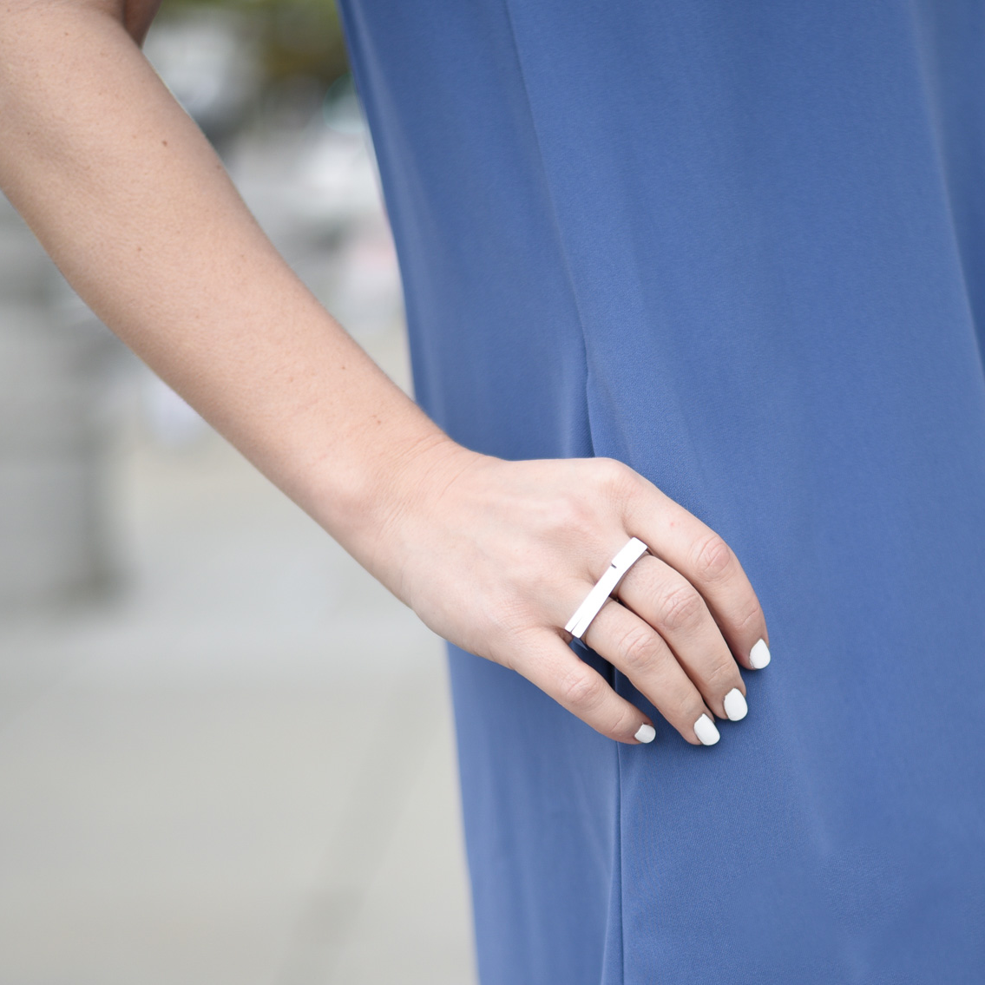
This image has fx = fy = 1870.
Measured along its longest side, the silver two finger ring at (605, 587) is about 4 centimetres.
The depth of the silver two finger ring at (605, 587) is 68 centimetres.
